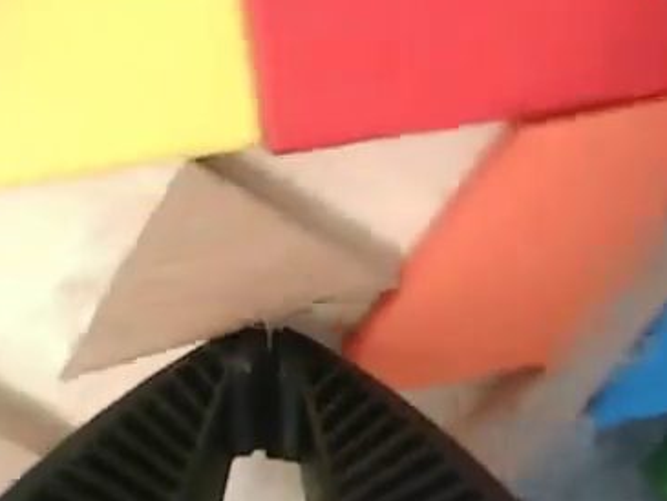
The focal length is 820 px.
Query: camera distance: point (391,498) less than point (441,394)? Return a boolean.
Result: true
